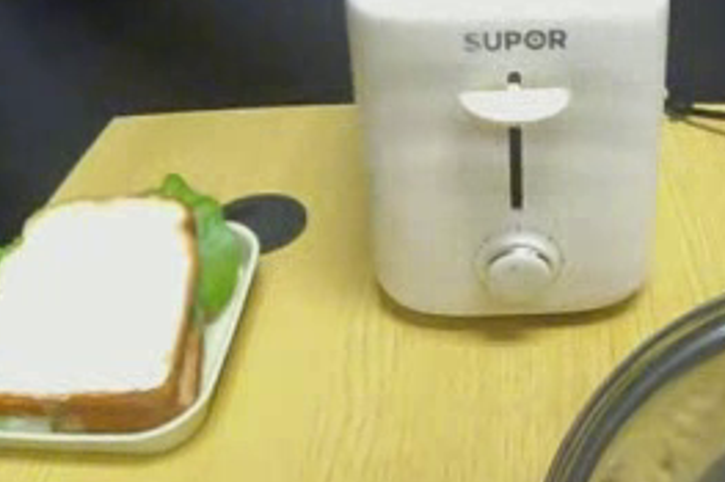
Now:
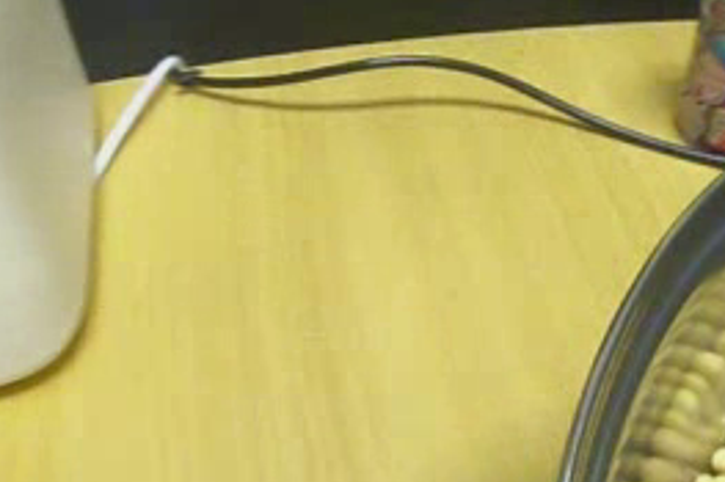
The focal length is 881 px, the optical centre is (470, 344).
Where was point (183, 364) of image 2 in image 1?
out of view
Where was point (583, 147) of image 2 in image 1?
out of view
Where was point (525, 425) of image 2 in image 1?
out of view
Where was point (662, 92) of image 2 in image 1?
out of view
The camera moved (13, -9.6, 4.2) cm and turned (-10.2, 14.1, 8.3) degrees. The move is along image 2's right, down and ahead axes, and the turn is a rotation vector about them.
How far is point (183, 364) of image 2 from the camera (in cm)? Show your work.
Same point in image 1: out of view, so can't triangulate
Depth by eye ~ 33.5 cm
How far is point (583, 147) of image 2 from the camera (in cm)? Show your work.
Same point in image 1: out of view, so can't triangulate
Depth by eye ~ 43.4 cm
